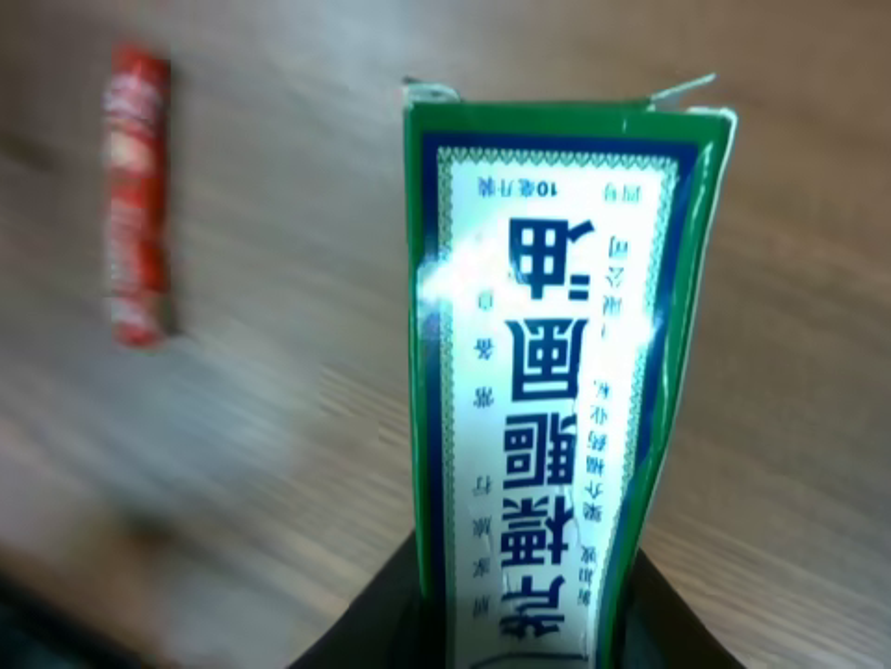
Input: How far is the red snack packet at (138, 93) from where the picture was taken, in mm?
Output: 331 millimeters
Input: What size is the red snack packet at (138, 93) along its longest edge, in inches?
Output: 6.7 inches
